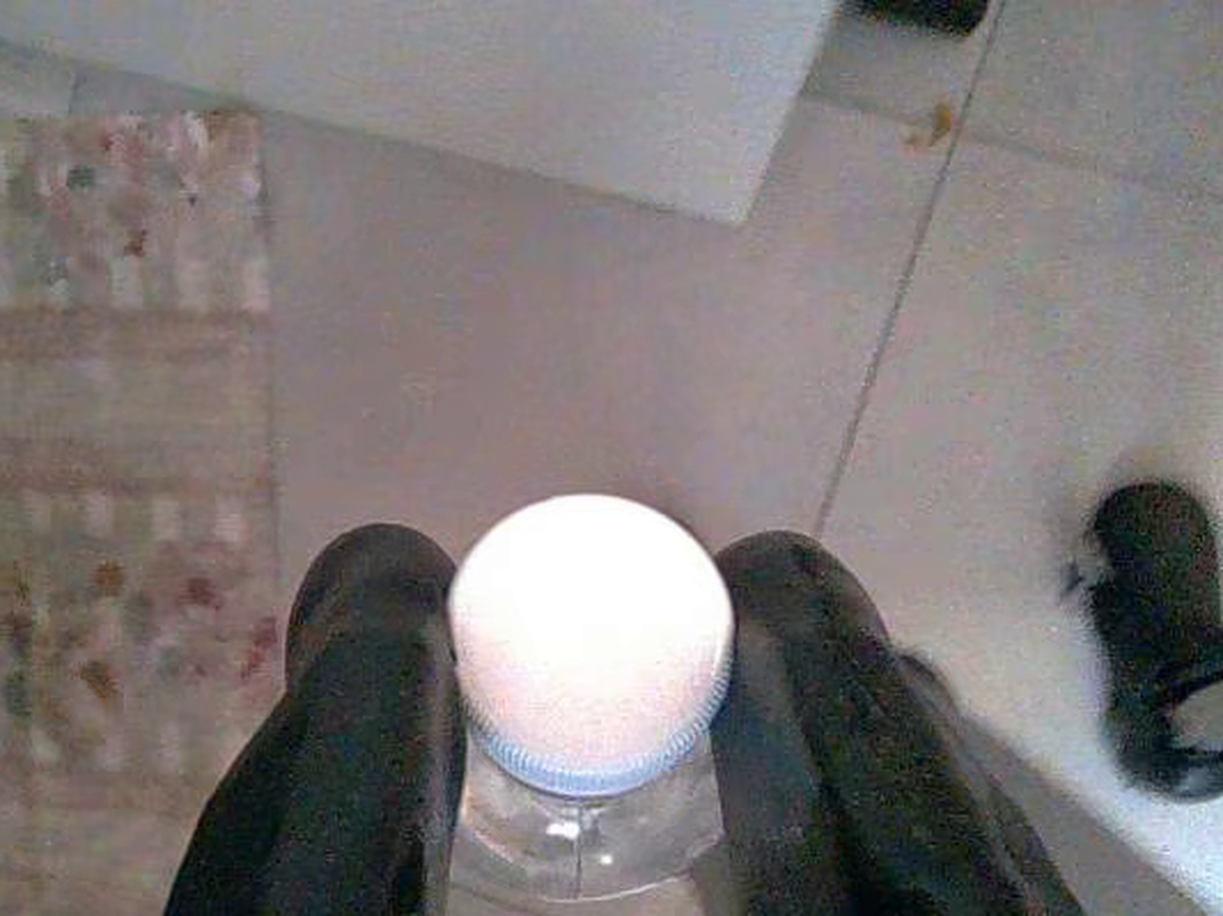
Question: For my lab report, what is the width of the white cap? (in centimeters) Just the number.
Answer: 2.5

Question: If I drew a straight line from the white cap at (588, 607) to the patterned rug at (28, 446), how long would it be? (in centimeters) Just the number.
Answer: 71.4

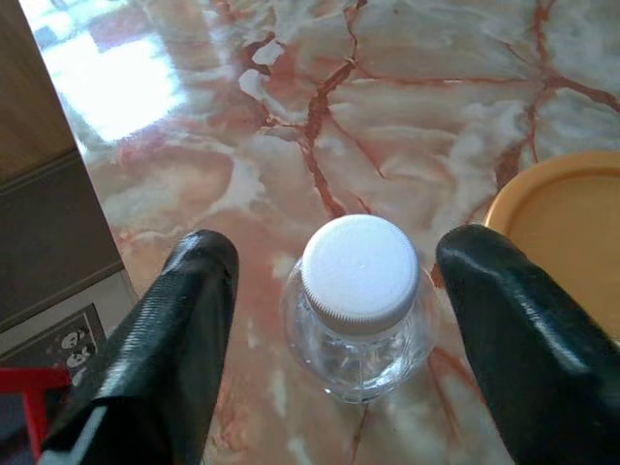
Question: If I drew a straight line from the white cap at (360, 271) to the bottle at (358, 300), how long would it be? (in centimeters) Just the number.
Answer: 0.7

